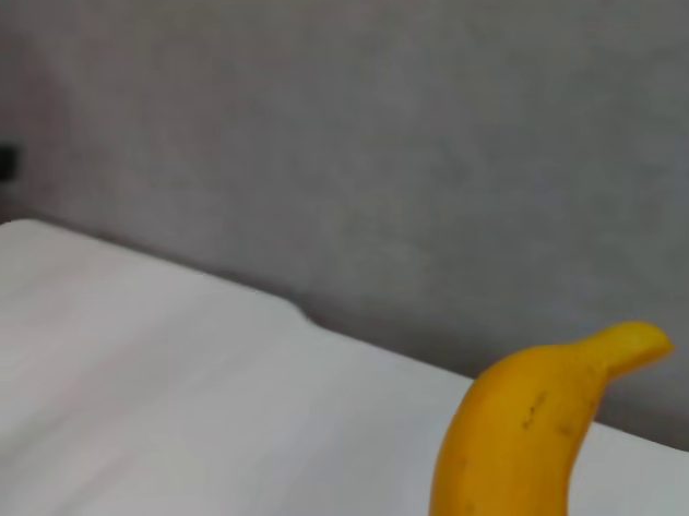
The surface at (86,448) — depth? Answer: around 19in
quick check: the surface at (306,379) or the surface at (674,52) closer to cam? Answer: the surface at (674,52)
In this picture, how far from the camera is the surface at (408,352)? Answer: around 25in
Taking 40in as the threshold, is the surface at (94,240) beyond it from the camera? Return a boolean. Answer: false
